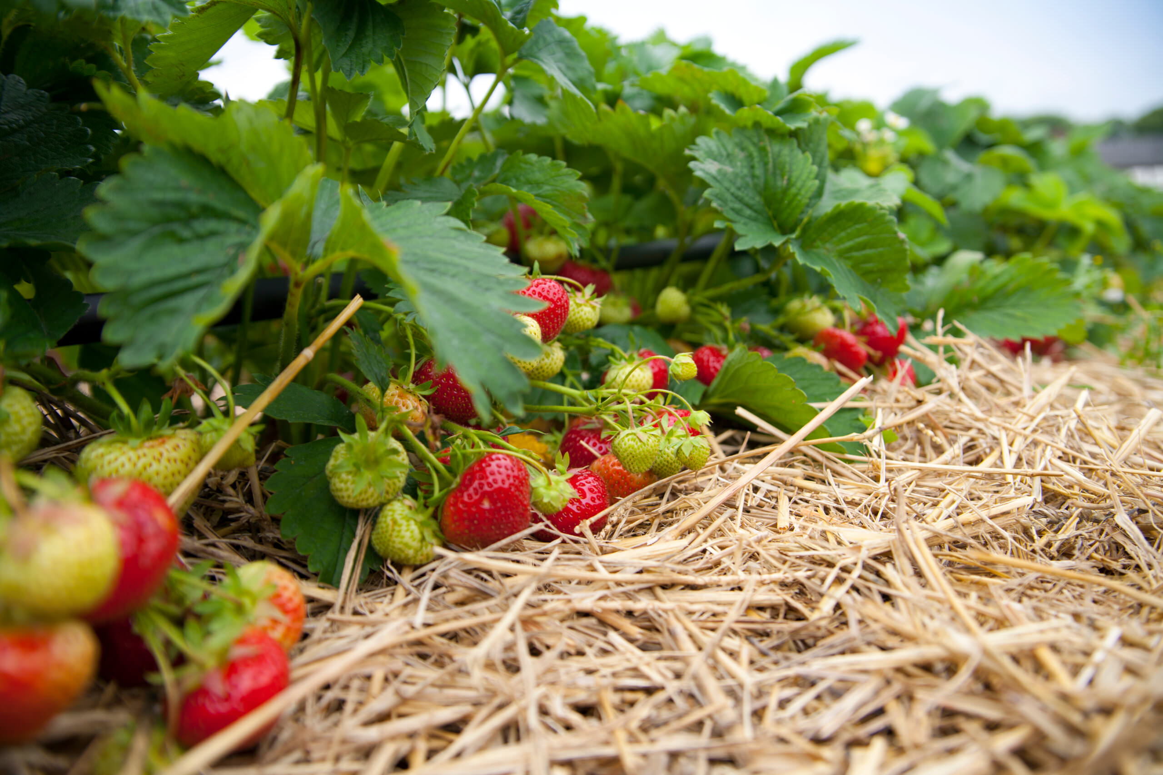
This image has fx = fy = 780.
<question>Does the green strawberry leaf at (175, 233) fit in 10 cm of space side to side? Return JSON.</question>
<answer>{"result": true}</answer>
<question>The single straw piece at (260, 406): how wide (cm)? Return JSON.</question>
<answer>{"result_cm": 0.4}</answer>
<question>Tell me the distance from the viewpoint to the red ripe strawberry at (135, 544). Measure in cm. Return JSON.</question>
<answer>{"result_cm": 22.0}</answer>
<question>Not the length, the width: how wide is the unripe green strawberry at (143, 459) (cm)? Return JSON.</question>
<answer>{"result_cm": 2.8}</answer>
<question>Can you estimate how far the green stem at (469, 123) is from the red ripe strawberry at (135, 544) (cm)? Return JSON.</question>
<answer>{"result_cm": 29.2}</answer>
